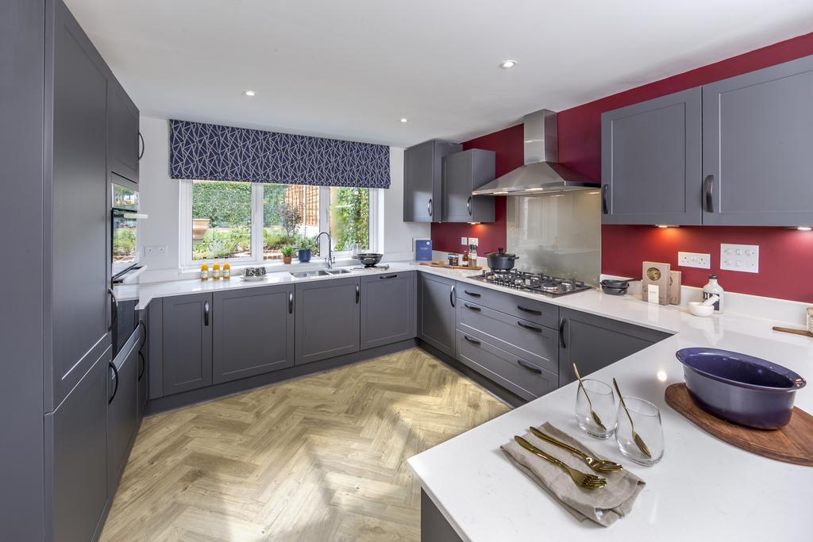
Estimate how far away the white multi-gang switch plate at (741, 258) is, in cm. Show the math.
Edges: (720, 258), (759, 258)
Physical size across the line of sight ≈ 23.3 cm
Apparent size = 759 − 720 = 39 px
Focal length ≈ 370 px
Distance from the camera = focal length × physical size ÷ apparent size = 370 × 23.3 ÷ 39 = 221.1 cm
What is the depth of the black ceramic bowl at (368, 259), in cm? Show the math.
Edges: (357, 256), (382, 256)
Physical size across the line of sight ≈ 28.5 cm
Apparent size = 382 − 357 = 25 px
Distance from the camera = focal length × physical size ÷ apparent size = 370 × 28.5 ÷ 25 = 421.8 cm
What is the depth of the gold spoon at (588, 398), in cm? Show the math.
Edges: (572, 363), (604, 431)
Physical size across the line of sight ≈ 19.3 cm
Apparent size = √((604 − 572)² + (431 − 363)²) = 75 px
Distance from the camera = focal length × physical size ÷ apparent size = 370 × 19.3 ÷ 75 = 95.2 cm
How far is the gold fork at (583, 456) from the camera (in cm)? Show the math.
Edges: (528, 429), (620, 470)
Physical size across the line of sight ≈ 21.9 cm
Apparent size = √((620 − 528)² + (470 − 429)²) = 101 px
Distance from the camera = focal length × physical size ÷ apparent size = 370 × 21.9 ÷ 101 = 80.2 cm
